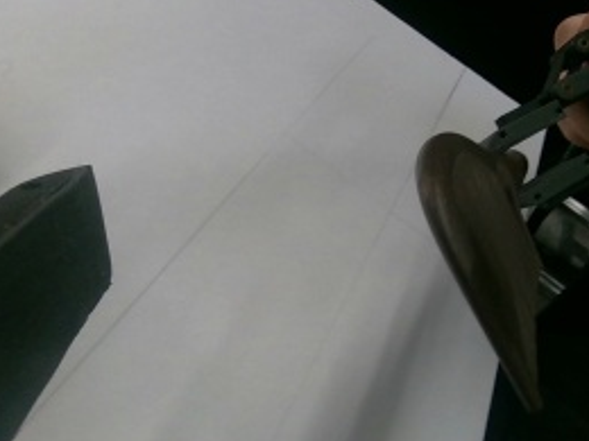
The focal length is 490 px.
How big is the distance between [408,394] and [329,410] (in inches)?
2.04

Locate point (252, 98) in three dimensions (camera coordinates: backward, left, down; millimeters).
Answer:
(-352, 29, -87)

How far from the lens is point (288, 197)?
1.033 feet

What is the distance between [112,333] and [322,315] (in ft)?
0.365

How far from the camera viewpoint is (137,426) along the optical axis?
212mm

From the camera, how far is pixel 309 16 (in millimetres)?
441

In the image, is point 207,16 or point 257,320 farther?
point 207,16

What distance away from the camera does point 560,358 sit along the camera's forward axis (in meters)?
0.328

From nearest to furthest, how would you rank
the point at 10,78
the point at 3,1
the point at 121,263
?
the point at 121,263
the point at 10,78
the point at 3,1

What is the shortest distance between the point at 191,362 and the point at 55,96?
173 mm

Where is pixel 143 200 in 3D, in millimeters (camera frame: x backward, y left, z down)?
(-273, 82, -11)

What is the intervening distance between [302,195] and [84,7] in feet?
0.633

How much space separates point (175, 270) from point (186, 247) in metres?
0.015

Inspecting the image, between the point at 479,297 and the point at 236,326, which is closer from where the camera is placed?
the point at 479,297

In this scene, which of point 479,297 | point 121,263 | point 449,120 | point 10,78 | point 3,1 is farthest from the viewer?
point 449,120

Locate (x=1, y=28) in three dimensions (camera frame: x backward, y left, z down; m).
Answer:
(-0.299, 0.173, -0.114)

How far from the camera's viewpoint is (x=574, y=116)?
0.776 ft

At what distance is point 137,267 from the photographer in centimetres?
25.0

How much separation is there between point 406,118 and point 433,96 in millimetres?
60

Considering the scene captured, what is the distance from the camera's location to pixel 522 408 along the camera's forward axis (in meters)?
0.295

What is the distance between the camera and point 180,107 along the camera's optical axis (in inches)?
12.60

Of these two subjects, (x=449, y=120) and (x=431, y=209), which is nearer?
(x=431, y=209)

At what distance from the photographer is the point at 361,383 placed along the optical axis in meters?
0.263
